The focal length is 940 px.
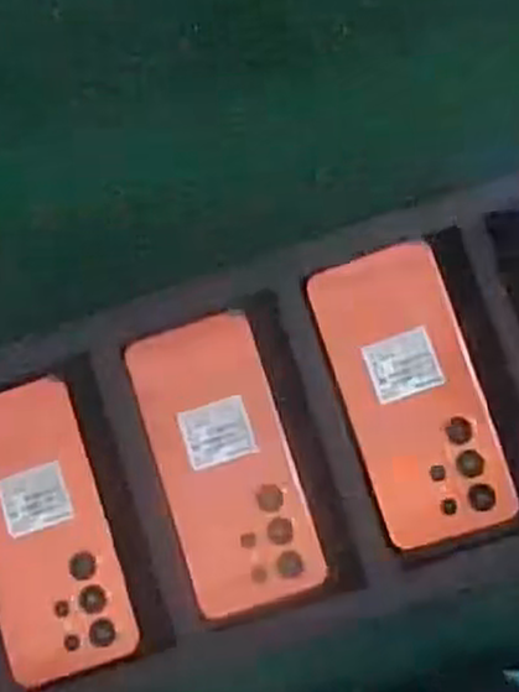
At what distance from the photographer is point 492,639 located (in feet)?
1.754

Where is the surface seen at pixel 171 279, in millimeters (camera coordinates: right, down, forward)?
(-53, -41, 565)

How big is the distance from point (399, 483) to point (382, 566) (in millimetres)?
48

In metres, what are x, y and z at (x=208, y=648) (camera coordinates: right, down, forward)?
(-0.029, 0.173, 0.553)

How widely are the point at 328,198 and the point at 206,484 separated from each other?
0.184m

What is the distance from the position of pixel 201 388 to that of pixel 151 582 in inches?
4.57

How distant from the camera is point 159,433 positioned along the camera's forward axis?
565mm

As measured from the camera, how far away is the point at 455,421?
539 millimetres

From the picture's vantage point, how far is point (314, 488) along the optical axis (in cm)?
55.6

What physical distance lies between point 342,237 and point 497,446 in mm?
151

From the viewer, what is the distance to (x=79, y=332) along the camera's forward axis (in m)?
0.569

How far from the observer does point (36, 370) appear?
1.874ft

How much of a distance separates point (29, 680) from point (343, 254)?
305 millimetres

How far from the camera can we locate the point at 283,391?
0.559 m

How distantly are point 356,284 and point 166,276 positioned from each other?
4.50 inches

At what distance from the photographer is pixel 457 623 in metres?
0.540

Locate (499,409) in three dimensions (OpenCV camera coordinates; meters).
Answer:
(0.139, 0.036, 0.538)

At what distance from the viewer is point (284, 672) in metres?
0.549
